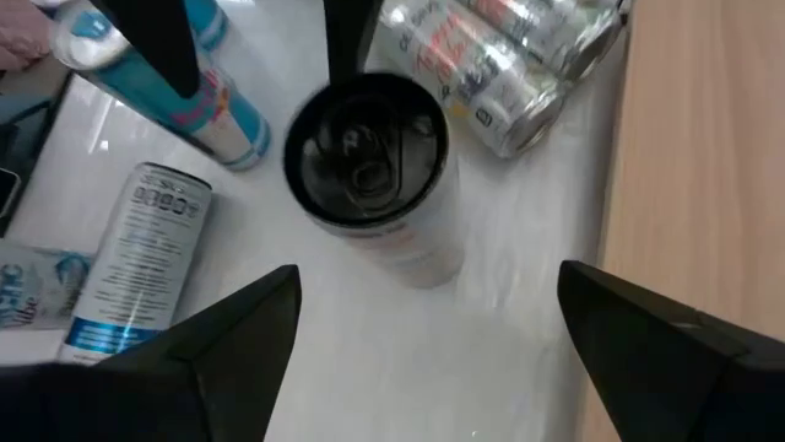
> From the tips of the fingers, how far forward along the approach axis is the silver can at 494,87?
about 149 millimeters
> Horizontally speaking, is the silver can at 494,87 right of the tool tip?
yes
